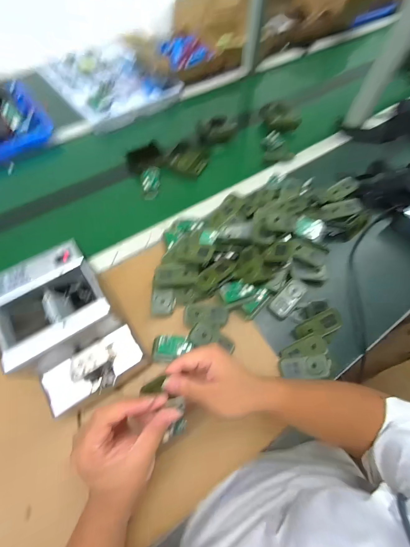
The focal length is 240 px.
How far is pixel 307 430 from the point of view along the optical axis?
1.198 feet

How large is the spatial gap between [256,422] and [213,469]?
0.098 meters

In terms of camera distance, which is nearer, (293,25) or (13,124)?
(13,124)

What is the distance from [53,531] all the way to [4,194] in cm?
73.5

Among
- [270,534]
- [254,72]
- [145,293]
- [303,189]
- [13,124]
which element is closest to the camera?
[270,534]

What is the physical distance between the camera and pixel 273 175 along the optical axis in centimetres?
59.4

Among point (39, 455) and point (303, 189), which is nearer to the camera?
point (39, 455)

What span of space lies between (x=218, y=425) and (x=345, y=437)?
188mm

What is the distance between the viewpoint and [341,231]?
507mm

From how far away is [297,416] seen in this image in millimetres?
376

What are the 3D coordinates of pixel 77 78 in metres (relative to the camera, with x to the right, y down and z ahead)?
(-0.405, -0.619, 0.773)

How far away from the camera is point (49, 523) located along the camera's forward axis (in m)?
0.317

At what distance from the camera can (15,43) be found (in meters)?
1.763

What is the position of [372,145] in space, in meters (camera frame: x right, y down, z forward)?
(0.443, -0.338, 0.643)

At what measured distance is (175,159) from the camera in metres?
0.629

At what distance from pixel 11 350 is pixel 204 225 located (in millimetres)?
371

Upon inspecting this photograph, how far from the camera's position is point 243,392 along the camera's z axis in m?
0.299

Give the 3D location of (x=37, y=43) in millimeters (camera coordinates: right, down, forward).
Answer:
(-1229, -1687, 1788)

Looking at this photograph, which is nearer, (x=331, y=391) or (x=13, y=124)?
(x=331, y=391)

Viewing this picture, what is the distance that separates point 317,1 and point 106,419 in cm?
160.1

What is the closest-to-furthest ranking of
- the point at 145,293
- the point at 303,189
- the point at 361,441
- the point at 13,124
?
the point at 361,441 < the point at 145,293 < the point at 303,189 < the point at 13,124

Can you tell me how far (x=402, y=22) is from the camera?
507 mm

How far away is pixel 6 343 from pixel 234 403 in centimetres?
27.5
